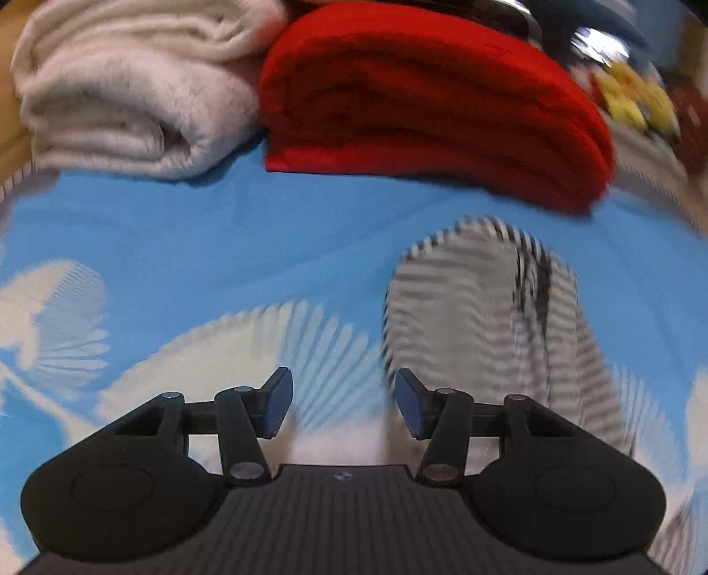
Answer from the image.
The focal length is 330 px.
What depth would a depth sensor at the camera report for the rolled white towel @ (120,97), in mm?
321
Guess how far point (404,110) is from the lens. (Unit: mm)
358
For this image, determine the depth of point (575,348). (Unit: mm)
257
